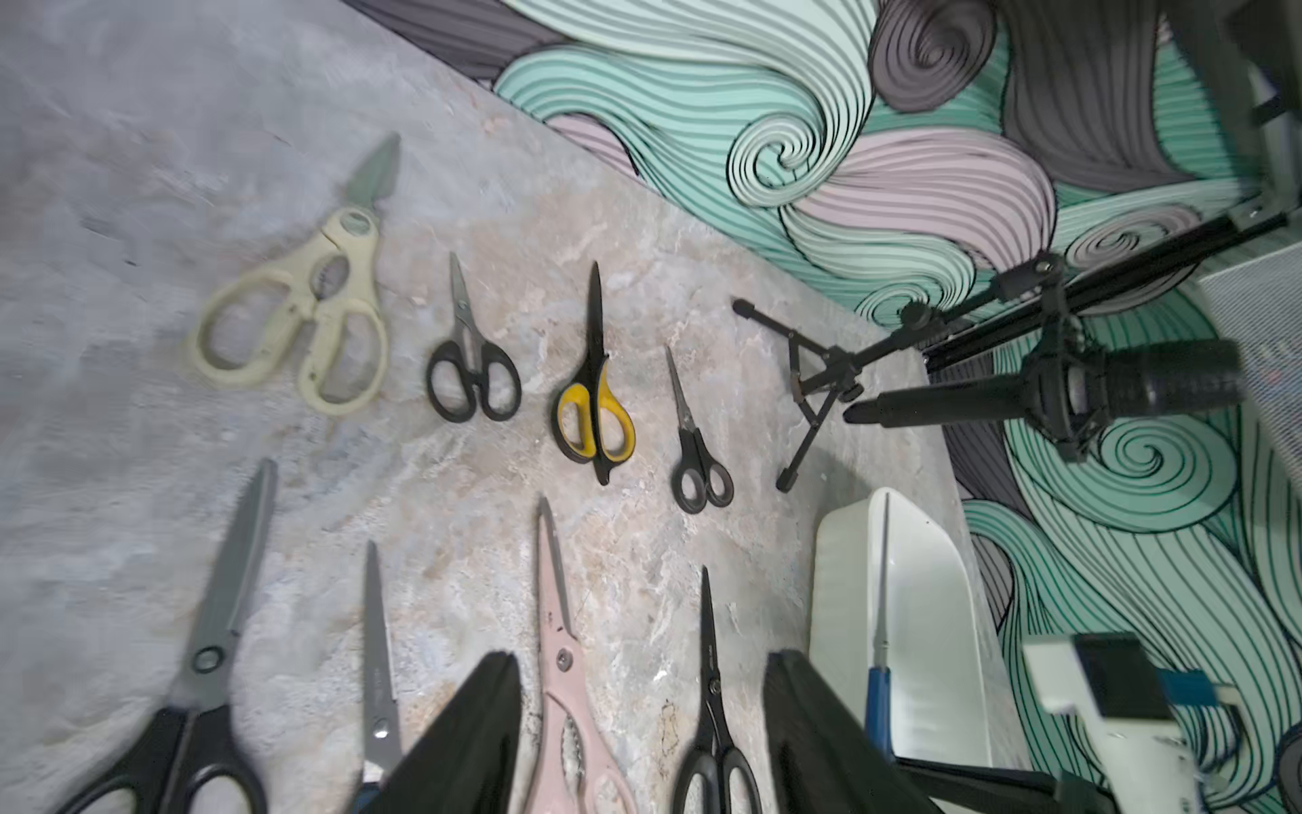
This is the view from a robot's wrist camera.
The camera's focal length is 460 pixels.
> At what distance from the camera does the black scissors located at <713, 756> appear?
30.6 centimeters
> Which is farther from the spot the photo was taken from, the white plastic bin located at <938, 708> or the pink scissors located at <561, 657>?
The white plastic bin
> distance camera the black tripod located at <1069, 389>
29.6 centimeters
